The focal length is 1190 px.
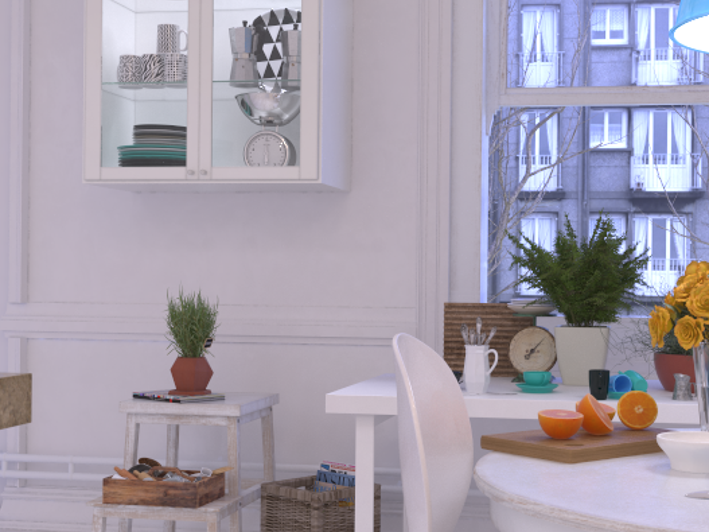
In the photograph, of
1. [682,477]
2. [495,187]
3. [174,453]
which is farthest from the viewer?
[495,187]

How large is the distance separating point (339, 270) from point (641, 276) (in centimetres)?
120

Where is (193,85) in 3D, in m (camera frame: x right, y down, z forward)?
(-0.52, -0.59, 3.97)

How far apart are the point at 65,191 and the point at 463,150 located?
1.49 metres

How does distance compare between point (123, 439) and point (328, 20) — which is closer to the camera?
point (328, 20)

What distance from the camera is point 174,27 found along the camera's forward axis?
3987 mm

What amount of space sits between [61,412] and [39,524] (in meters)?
0.41

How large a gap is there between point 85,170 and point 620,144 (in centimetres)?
412

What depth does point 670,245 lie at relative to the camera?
23.6ft

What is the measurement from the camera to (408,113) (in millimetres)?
4200

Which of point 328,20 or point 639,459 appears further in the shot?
point 328,20

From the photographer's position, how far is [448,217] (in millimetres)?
4159

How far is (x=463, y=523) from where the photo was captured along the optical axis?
4121 millimetres

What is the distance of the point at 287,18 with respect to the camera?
3.89 m

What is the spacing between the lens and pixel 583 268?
345cm

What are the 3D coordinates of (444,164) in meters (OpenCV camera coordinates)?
(0.32, -0.35, 4.16)

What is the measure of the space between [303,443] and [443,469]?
7.50 feet

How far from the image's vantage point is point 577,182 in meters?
7.34

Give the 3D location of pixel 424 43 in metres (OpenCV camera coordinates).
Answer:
(0.25, -0.78, 4.18)

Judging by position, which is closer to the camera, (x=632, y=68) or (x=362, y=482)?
(x=362, y=482)

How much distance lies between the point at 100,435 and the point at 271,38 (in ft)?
5.28

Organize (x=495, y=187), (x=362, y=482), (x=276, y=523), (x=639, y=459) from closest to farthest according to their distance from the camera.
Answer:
(x=639, y=459) → (x=362, y=482) → (x=276, y=523) → (x=495, y=187)

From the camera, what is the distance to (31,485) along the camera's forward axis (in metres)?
4.53
